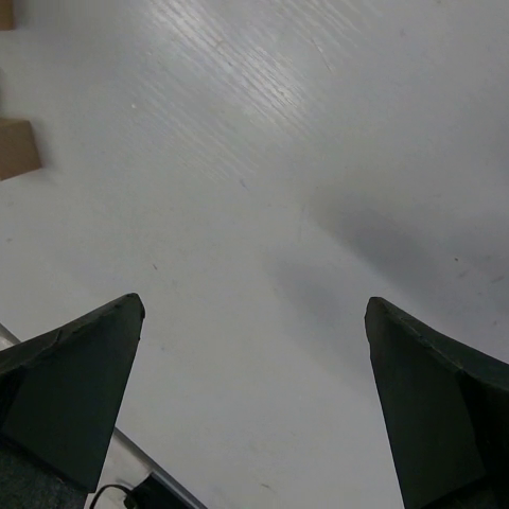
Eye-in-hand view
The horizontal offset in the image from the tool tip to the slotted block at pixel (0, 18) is 0.138 m left.
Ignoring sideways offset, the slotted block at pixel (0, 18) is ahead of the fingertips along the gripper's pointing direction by 0.154 m.
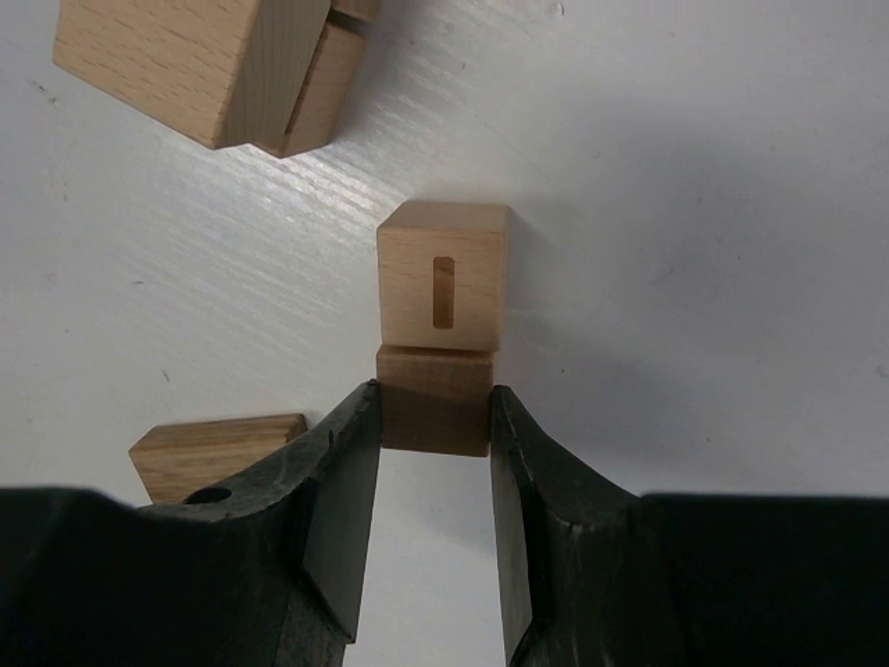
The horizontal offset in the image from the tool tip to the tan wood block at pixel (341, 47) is 0.021 m left.
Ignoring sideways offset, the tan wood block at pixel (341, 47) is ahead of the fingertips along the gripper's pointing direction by 0.045 m.
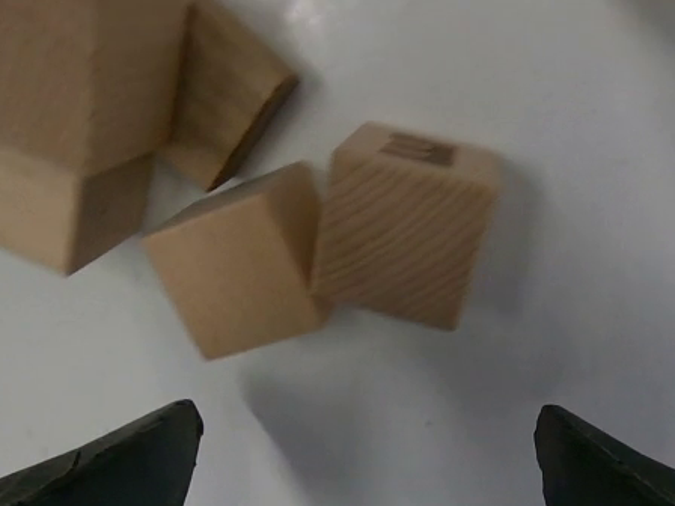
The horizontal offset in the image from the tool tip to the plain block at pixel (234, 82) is 0.024 m left.
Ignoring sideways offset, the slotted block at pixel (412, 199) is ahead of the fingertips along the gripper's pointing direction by 0.006 m.
